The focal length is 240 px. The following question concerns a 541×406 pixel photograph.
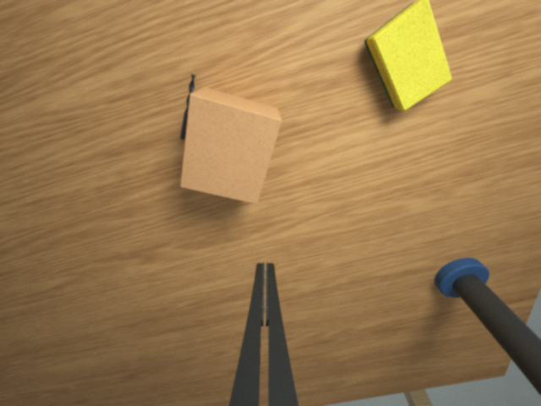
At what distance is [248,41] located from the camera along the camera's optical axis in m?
0.273

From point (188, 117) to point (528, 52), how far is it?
40.3 centimetres

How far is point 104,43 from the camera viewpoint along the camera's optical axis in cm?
27.0

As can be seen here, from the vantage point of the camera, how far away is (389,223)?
0.406 metres

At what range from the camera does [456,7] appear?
26.3 cm

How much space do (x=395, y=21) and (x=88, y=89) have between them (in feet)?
1.164

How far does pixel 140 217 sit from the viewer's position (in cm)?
38.5

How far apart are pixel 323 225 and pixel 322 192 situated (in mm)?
63

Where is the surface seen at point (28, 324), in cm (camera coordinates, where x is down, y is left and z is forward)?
(25.5, 51.0, 50.6)

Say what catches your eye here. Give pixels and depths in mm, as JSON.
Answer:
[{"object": "sponge", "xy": [409, 56], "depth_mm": 262}, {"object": "box", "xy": [228, 145], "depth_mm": 254}]

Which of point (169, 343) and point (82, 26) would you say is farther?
point (169, 343)

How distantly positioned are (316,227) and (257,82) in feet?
0.778

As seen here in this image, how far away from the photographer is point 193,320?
1.696ft

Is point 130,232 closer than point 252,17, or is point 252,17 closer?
point 252,17

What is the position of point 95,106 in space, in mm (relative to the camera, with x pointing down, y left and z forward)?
(-121, 218, 301)

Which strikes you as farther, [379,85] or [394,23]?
[379,85]

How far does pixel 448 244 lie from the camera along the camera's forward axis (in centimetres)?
43.3

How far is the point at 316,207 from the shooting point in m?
0.386
